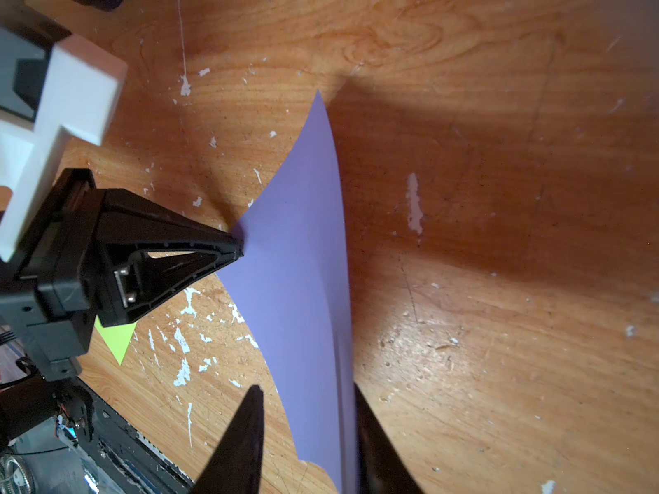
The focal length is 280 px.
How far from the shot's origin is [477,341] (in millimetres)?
143

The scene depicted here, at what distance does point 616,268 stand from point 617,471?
0.269 ft

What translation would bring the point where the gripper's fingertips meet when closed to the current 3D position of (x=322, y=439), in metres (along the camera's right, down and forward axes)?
(0.003, 0.074, 0.097)

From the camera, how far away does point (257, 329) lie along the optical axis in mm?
199

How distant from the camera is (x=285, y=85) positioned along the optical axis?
0.157 m

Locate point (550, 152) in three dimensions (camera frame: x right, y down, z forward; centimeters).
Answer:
(8.7, -3.5, 11.9)

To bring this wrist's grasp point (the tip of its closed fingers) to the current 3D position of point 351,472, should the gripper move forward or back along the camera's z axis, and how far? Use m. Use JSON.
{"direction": "back", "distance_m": 0.021}

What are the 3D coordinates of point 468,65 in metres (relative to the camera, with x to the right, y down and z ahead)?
(0.059, -0.073, 0.124)

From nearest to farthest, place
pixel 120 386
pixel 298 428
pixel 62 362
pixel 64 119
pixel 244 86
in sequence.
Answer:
pixel 64 119 < pixel 62 362 < pixel 244 86 < pixel 298 428 < pixel 120 386

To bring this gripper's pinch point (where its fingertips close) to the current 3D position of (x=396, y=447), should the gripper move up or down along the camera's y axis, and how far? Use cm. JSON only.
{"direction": "down", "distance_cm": 6.2}

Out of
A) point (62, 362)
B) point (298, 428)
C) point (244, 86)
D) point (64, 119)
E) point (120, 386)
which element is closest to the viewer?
point (64, 119)

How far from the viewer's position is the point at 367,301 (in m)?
0.162

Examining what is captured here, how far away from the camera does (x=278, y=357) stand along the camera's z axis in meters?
0.195

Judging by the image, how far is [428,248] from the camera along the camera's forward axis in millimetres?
144

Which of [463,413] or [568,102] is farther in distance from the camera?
[463,413]

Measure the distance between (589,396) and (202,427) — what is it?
0.278 meters

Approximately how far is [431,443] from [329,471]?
0.078 metres

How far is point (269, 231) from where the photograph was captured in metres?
0.178

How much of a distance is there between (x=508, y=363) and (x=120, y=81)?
0.204m

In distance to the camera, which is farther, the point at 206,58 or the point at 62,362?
the point at 206,58

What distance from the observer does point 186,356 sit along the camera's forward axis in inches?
9.53

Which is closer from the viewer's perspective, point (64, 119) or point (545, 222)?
point (64, 119)

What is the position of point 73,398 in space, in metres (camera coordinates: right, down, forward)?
(-0.361, 0.200, 0.358)

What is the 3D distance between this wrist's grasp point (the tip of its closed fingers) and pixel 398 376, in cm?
8.5

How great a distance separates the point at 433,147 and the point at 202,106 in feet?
0.505

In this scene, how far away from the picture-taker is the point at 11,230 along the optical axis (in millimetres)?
104

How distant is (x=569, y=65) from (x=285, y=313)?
17.5 centimetres
